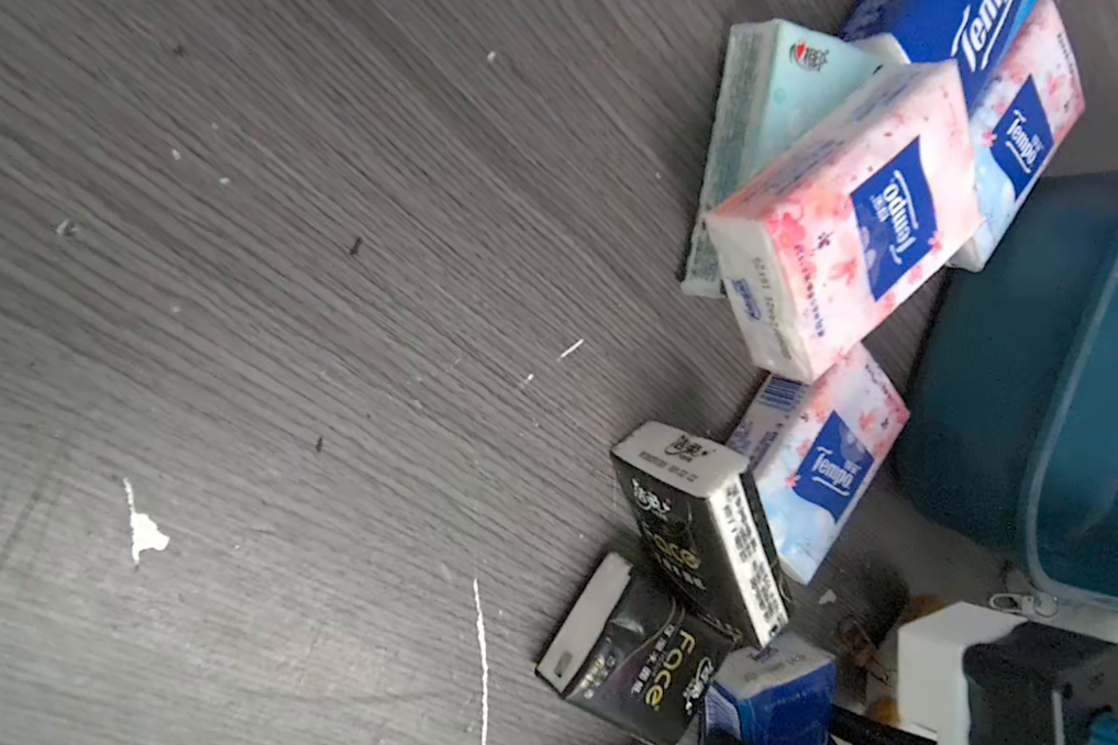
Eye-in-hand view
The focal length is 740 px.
### Can you estimate how wide the pink Tempo pack located at x=858, y=211 actually is?
About 5.3 centimetres.

### Depth reading at the pink Tempo pack located at x=858, y=211?
About 19.1 centimetres.

